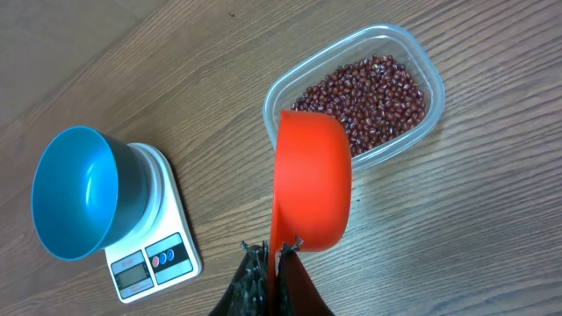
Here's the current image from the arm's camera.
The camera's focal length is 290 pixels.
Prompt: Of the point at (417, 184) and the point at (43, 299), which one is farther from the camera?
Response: It would be the point at (43, 299).

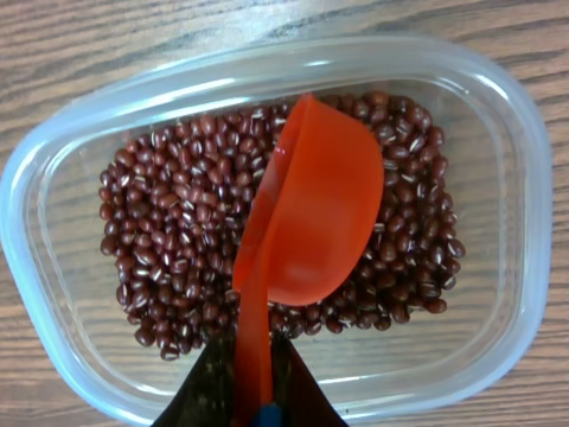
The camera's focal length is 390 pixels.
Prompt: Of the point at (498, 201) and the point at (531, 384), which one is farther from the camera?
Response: It would be the point at (531, 384).

